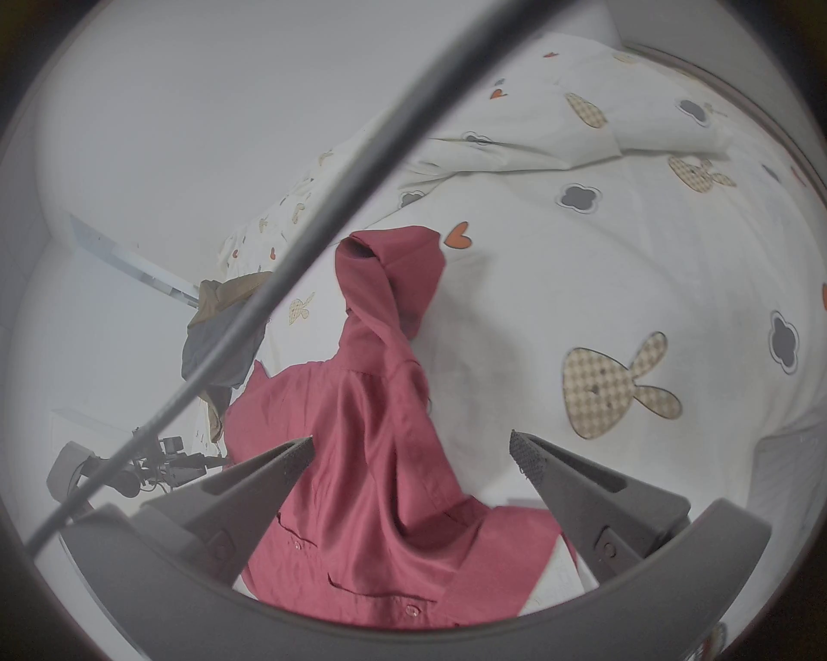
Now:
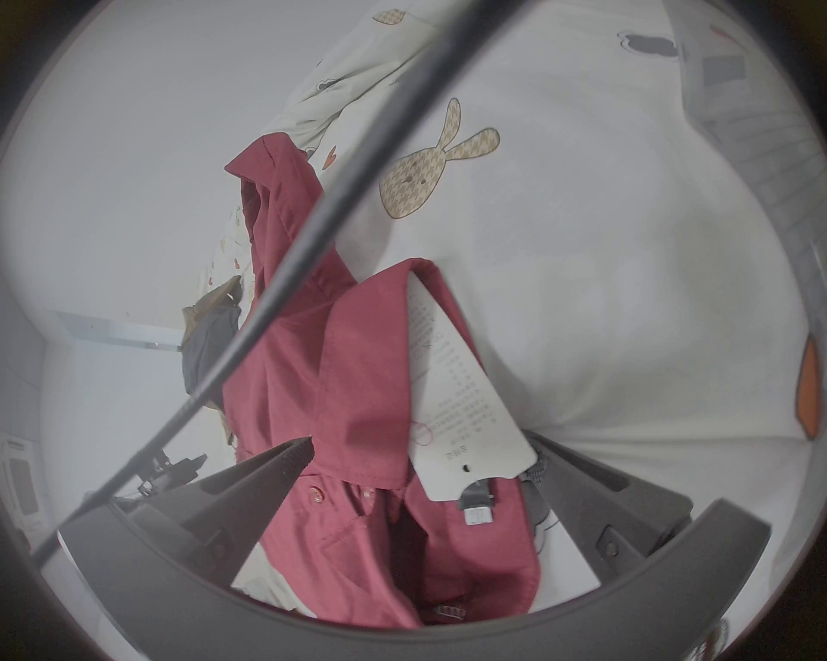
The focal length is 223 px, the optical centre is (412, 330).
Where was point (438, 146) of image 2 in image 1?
[630, 375]
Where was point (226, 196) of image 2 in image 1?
[282, 174]
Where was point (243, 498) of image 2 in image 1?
on the gripper
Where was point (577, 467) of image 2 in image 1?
on the gripper
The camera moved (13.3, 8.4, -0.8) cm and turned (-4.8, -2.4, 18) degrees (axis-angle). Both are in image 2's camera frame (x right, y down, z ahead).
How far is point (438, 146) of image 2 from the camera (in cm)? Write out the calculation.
In image 1: (630, 375)
Lens distortion: too large to triangulate
Estimated depth ≈ 11.0 cm
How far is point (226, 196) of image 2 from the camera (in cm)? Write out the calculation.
In image 1: (282, 174)
Lens distortion: too large to triangulate
Estimated depth ≈ 71.7 cm
